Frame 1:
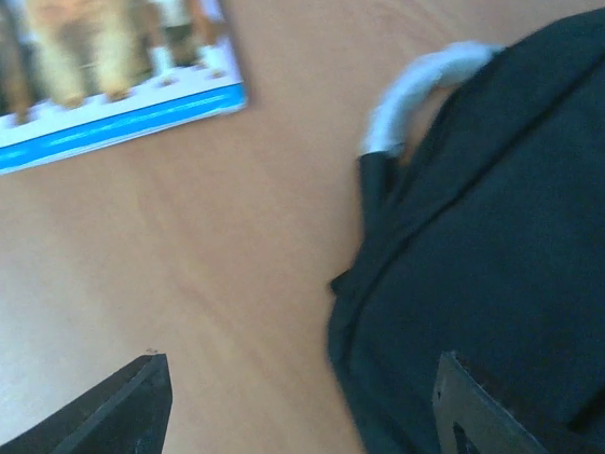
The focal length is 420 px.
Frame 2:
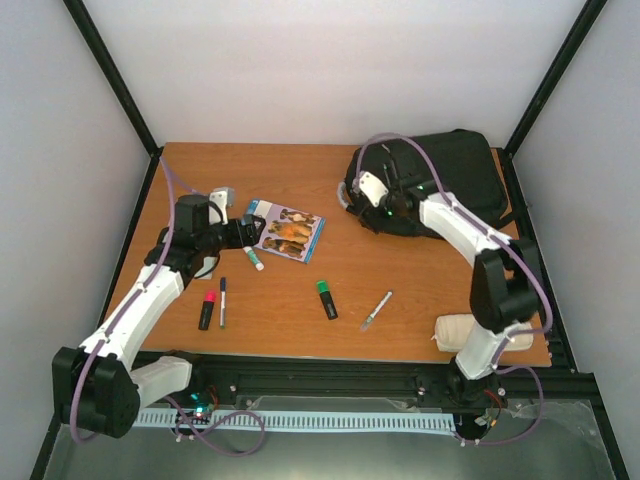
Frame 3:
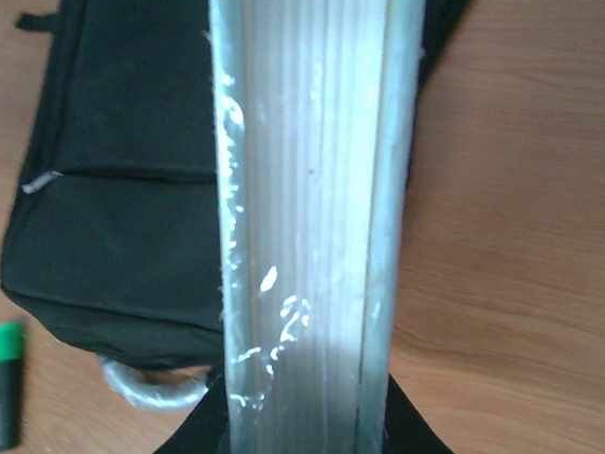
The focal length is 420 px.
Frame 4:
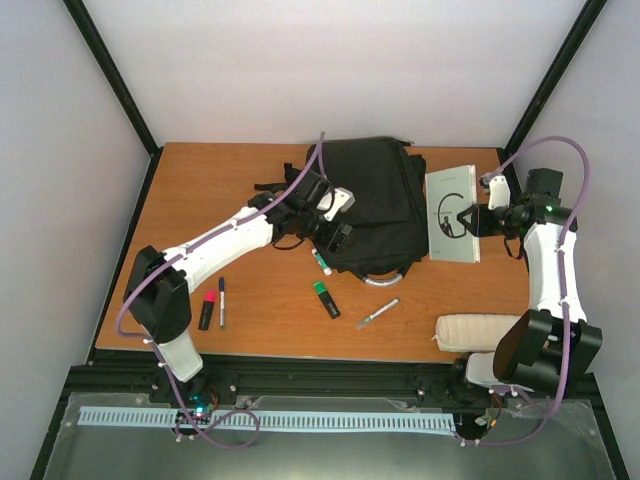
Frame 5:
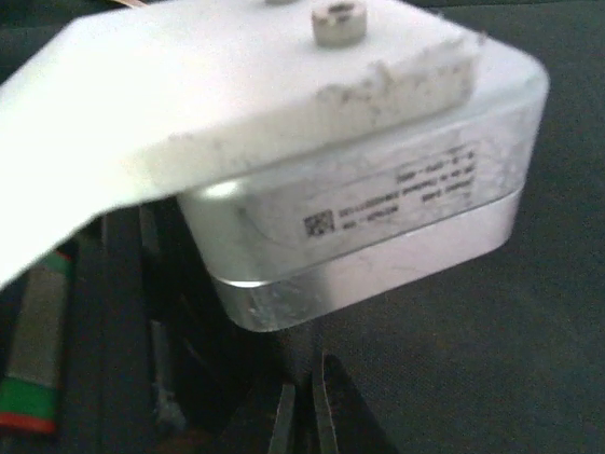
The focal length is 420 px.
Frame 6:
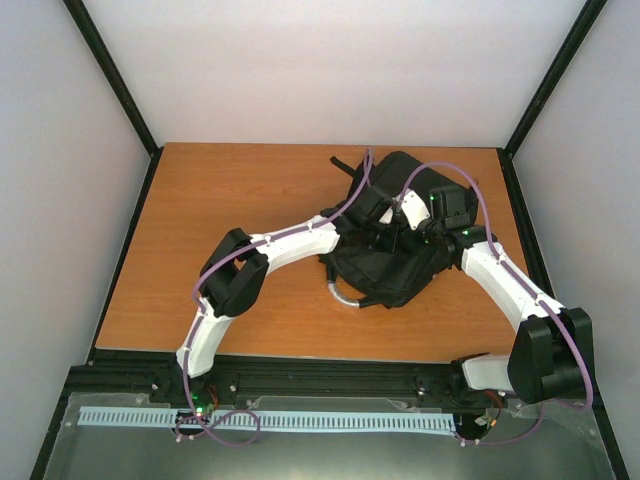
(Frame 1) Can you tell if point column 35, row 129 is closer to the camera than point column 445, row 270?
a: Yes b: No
b
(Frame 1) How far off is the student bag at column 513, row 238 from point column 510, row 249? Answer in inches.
0.2 inches.
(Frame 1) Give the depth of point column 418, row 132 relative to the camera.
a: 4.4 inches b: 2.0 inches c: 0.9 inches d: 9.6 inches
d
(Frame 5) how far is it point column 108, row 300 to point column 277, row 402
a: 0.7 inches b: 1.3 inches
b
